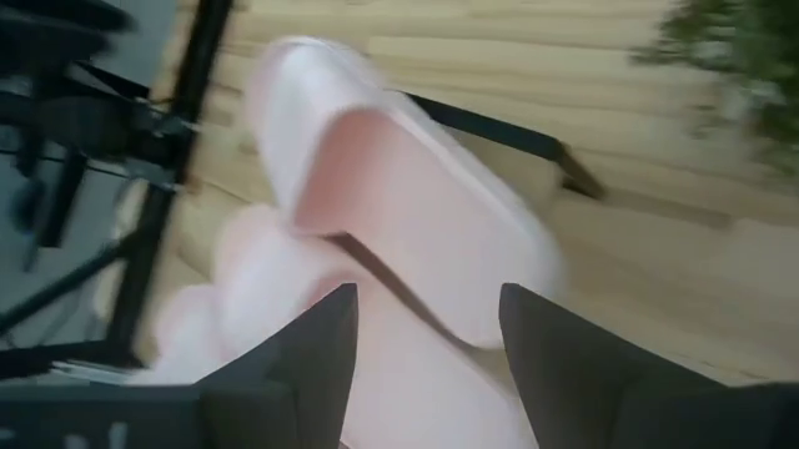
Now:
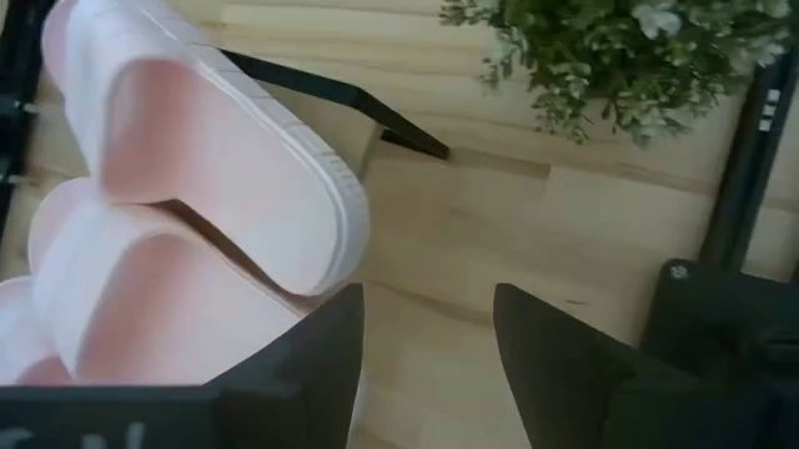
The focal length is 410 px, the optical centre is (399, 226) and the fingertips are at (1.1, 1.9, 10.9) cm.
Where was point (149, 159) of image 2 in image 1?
[333, 196]
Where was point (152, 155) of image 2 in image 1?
[337, 192]
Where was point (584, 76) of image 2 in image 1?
out of view
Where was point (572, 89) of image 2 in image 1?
out of view
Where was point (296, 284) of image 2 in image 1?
[471, 335]
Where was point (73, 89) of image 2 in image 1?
[272, 132]
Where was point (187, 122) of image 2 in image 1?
[374, 164]
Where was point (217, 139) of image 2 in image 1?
[404, 181]
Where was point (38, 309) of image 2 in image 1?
[226, 322]
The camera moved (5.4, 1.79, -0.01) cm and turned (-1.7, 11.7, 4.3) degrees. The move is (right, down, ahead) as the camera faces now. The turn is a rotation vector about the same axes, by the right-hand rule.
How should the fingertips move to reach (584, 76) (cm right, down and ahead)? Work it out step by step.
In image 1: out of view, so can't triangulate
Depth by eye ≈ 19.4 cm
Right of the camera ≈ 8.9 cm
Down from the camera ≈ -7.2 cm
From the fingertips = (right, down, depth) - fingertips = (8.9, -7.2, 19.4) - (1.1, 1.9, 10.9) = (7.8, -9.1, 8.5) cm
Would closing now pinch that exact spot? no
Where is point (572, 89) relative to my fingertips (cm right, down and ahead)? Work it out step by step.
In image 1: out of view, so can't triangulate
Depth by eye ≈ 19.7 cm
Right of the camera = (x - centre x) × depth / focal length = (572 - 399) × 19.7 / 410 = 8.3 cm
Down from the camera = (y - centre y) × depth / focal length = (89 - 226) × 19.7 / 410 = -6.6 cm
From the fingertips = (right, down, depth) - fingertips = (8.3, -6.6, 19.7) - (1.1, 1.9, 10.9) = (7.2, -8.5, 8.8) cm
Would closing now pinch that exact spot? no
